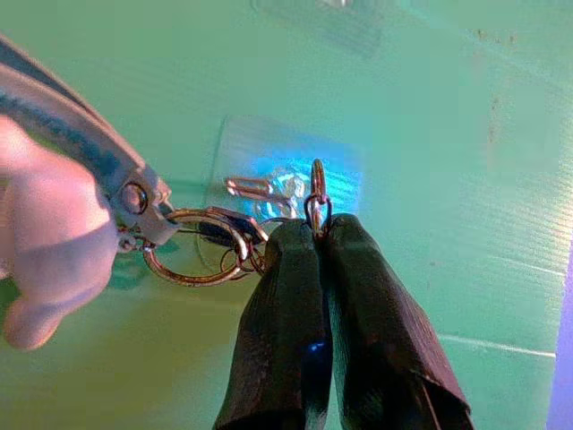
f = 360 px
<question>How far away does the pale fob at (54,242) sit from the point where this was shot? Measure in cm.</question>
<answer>around 7.9 centimetres</answer>
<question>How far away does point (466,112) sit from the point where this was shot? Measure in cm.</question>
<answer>around 15.9 centimetres</answer>
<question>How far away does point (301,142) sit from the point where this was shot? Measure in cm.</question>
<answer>around 13.0 centimetres</answer>
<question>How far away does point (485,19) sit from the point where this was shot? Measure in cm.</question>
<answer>around 16.4 centimetres</answer>
